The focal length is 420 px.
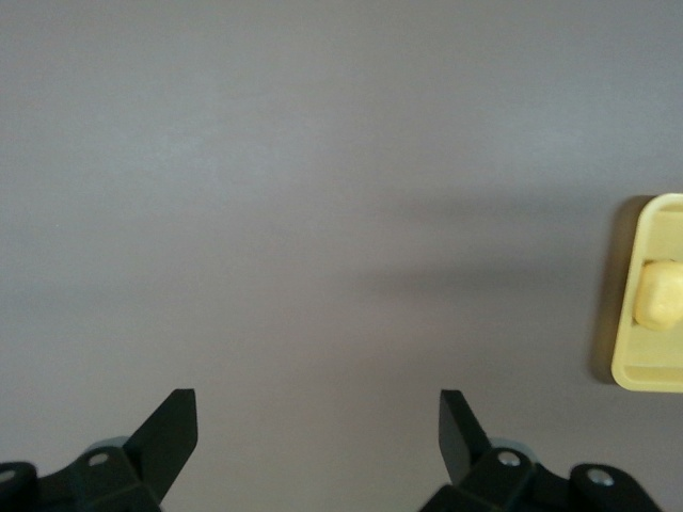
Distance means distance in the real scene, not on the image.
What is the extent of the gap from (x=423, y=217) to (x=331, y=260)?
0.129 metres

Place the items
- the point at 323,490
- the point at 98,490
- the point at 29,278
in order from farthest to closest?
1. the point at 323,490
2. the point at 29,278
3. the point at 98,490

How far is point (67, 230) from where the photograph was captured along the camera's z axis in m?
0.527

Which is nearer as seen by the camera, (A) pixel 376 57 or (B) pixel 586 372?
(A) pixel 376 57

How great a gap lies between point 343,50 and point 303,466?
55.5cm

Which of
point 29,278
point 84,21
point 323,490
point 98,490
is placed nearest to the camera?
point 98,490

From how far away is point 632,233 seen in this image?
20.61 inches

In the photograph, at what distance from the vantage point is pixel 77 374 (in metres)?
0.565

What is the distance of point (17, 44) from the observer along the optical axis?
484 mm

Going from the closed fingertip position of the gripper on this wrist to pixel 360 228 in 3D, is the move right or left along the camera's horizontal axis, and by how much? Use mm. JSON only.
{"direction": "right", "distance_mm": 30}

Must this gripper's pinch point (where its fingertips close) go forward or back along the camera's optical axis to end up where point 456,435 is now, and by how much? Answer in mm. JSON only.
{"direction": "back", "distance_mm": 40}

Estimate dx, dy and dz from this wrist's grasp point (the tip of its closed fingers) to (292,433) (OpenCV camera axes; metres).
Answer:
(-0.063, 0.181, 0.415)

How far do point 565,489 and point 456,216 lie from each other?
44.6 centimetres

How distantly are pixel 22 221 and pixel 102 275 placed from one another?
0.119 metres

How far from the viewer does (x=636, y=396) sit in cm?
56.5

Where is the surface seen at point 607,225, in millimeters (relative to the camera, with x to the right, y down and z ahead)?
(334, -45, 522)

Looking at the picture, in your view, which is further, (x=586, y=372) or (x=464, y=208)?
(x=586, y=372)

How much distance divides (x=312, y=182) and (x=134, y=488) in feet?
1.472

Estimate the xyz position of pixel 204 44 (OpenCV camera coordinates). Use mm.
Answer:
(-165, -255, 483)

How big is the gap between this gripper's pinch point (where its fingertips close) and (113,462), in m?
0.077

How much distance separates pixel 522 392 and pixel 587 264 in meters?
0.193

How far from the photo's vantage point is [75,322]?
1.805 ft

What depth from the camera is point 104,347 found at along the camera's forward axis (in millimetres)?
557

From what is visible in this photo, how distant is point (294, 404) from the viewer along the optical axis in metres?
0.571

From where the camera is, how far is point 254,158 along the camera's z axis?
0.508m

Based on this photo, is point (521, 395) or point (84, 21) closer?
point (84, 21)

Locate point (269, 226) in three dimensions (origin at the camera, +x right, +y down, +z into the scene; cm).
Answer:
(-9.5, -4.3, 52.4)
